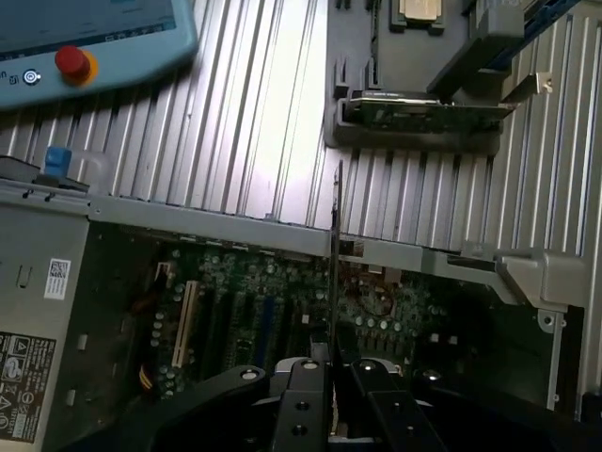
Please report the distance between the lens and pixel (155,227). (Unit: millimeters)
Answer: 241 millimeters
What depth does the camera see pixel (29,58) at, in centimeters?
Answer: 38.0 centimeters
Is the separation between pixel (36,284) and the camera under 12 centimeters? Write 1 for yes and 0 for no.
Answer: 0
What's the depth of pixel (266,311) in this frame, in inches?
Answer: 15.3 inches
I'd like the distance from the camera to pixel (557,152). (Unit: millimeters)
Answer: 442 millimeters
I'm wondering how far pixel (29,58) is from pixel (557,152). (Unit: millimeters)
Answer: 600 millimeters
